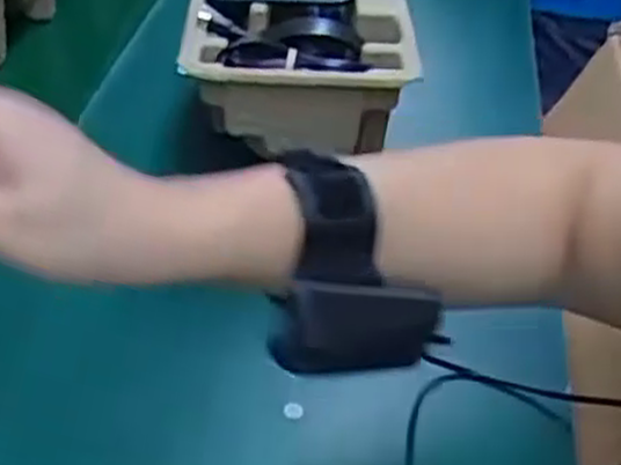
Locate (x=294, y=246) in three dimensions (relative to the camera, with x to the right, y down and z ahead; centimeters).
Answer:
(-0.6, 0.5, 35.3)

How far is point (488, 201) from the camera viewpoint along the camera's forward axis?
0.385 m

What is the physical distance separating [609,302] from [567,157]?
0.063 meters

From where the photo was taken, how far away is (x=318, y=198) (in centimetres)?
36.7

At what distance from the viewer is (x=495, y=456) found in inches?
19.82

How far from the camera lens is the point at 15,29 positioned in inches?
31.13

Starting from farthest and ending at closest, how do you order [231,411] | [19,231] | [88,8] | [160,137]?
[88,8] > [160,137] > [231,411] > [19,231]

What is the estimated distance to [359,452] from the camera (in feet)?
1.658

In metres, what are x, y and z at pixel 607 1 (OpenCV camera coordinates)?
(0.348, -0.271, 1.078)

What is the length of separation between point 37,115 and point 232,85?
0.720ft

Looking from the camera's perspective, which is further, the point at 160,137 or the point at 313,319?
the point at 160,137

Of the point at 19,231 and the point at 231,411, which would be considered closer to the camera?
the point at 19,231

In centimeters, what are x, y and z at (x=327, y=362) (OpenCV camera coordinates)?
(0.6, 4.9, 35.3)

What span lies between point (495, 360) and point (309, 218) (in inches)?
7.14

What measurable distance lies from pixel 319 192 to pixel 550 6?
0.812 metres

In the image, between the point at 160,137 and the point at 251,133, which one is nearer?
the point at 251,133

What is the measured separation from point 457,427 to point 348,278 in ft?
0.578

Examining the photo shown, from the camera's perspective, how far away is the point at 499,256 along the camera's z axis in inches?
15.30

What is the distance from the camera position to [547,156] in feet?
1.277

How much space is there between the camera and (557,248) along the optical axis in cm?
38.6

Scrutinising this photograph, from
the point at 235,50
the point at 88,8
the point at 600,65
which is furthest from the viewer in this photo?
the point at 88,8

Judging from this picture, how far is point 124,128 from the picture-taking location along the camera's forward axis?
783 mm
